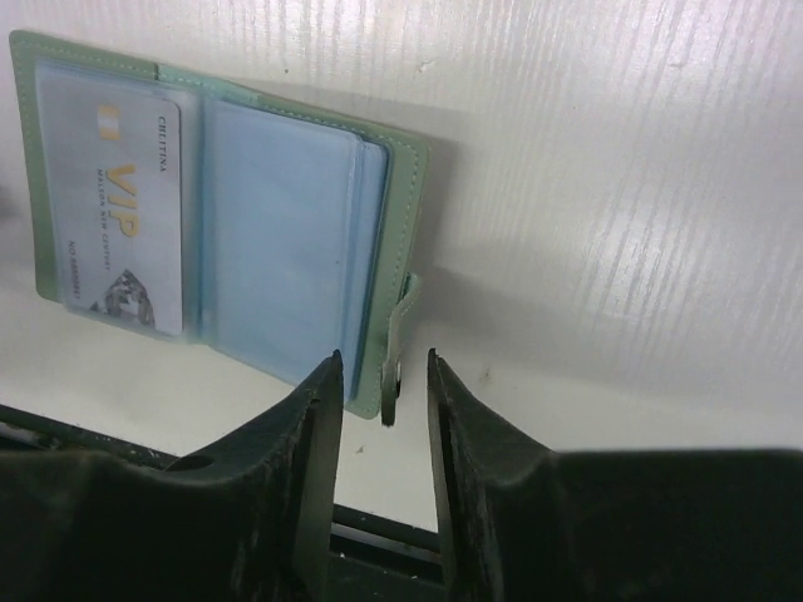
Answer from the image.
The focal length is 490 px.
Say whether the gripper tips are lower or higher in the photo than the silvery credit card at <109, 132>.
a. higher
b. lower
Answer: b
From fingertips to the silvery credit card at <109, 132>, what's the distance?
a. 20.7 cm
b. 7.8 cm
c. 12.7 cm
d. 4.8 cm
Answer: c
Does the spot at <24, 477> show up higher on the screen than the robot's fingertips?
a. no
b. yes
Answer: a
